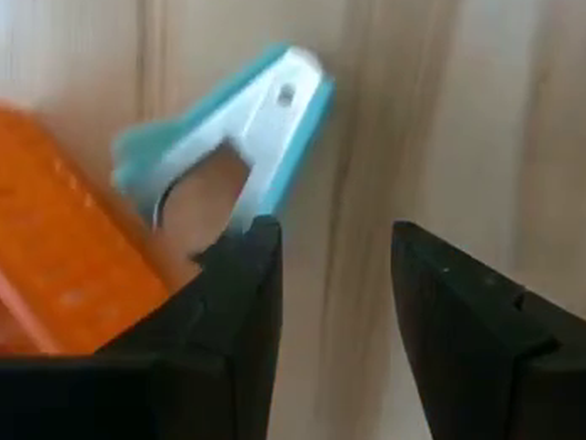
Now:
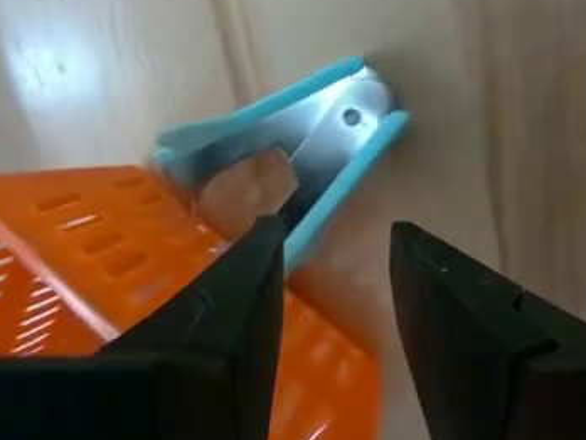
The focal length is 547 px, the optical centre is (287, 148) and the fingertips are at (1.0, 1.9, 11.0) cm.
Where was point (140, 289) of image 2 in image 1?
[12, 215]
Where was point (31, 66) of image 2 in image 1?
out of view
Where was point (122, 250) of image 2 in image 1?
out of view
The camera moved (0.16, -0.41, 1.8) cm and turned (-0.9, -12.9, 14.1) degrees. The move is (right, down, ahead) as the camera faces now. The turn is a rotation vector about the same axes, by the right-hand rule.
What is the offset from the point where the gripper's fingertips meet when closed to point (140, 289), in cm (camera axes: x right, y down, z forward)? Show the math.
Same point in image 1: (12, 215)
Lens distortion: small
Corrected for the turn = (12, 215) rotated by (0.9, 12.9, -14.1) degrees = (173, 247)
Disparity in y = 247 - 289 = -42 px
Pixels from centre = 247 - 148 = 99 px
Depth = (focal length * move down - pixels from centre * move ahead) / disparity = (547 * (-0.41) - 99 * 1.8) / (-42) = (-224.27 - 178.2) / (-42) = -402.47 / (-42) = 9.6 cm
Right of the camera = (x - centre x) * depth / focal length = (140 - 287) * 9.6 / 547 = -2.6 cm
Down from the camera = (y - centre y) * depth / focal length = (289 - 148) * 9.6 / 547 = 2.5 cm
From the fingertips = (right, down, depth) - fingertips = (-2.6, 2.5, 9.6) - (1.0, 1.9, 11.0) = (-3.6, 0.6, -1.4) cm
Is that point where the fingertips would close? maybe
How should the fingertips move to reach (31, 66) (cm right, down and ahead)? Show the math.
Same point in image 1: out of view, so can't triangulate
Depth ~ 16.5 cm
Right of the camera = (x - centre x) * depth / focal length = (31 - 287) * 16.5 / 547 = -7.7 cm
Down from the camera = (y - centre y) * depth / focal length = (66 - 148) * 16.5 / 547 = -2.5 cm
From the fingertips = (right, down, depth) - fingertips = (-7.7, -2.5, 16.5) - (1.0, 1.9, 11.0) = (-8.7, -4.4, 5.5) cm
Is that point where the fingertips would close? no
